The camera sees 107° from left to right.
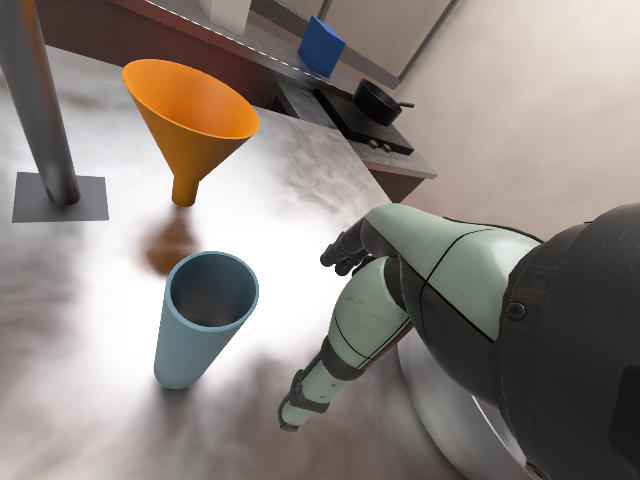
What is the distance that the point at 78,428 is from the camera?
16.7 centimetres

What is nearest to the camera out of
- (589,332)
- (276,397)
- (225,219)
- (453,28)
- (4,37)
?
(589,332)

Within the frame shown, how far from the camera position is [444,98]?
2.311 metres

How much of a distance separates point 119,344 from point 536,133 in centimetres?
262.2

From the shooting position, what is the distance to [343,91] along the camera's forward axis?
122.4 cm

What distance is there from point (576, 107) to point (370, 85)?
1583 mm

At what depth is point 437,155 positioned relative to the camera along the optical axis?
2.406m

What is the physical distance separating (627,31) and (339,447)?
2.720 metres

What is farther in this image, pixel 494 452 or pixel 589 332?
pixel 494 452

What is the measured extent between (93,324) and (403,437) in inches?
13.33

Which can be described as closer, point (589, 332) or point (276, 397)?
point (589, 332)

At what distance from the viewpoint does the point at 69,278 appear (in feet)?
0.697

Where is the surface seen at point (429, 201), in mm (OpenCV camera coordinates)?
(1147, -403, 2506)

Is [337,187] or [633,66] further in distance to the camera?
[633,66]

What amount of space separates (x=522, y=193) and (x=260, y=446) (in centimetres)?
247.7

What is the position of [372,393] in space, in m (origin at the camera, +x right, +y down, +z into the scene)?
(0.064, 0.187, 0.292)

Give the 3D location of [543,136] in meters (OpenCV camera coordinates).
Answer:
(1.693, -0.784, 1.812)

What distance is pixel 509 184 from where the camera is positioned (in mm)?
1992

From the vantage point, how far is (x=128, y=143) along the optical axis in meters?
0.329

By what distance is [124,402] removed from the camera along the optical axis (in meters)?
0.185

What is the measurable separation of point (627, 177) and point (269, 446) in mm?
2482

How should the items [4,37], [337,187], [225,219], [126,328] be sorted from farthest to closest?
[337,187] → [225,219] → [126,328] → [4,37]

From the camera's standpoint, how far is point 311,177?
0.514m
